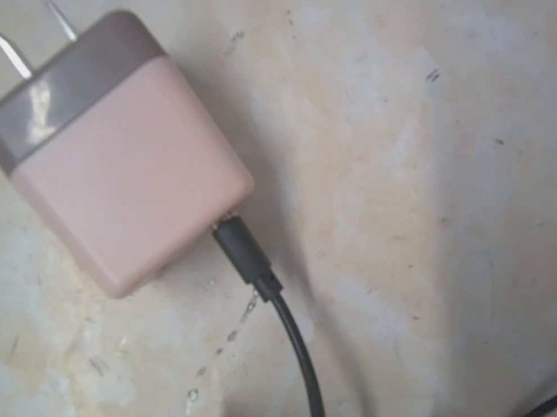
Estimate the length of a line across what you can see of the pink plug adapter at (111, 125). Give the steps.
True size ≈ 3.9 cm
Opposite edges: (22, 195), (180, 73)
Apparent size = √((180 - 22)² + (195 - 73)²) = 200 px
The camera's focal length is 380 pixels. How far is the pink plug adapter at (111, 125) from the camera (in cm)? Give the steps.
Distance = focal length · true size / apparent size = 380 · 3.9 / 200 = 7.4 cm
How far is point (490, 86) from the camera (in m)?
0.110
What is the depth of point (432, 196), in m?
0.109
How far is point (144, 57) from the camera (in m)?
0.076
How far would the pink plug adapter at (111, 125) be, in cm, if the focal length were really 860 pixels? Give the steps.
Distance = focal length · true size / apparent size = 860 · 3.9 / 200 = 16.8 cm
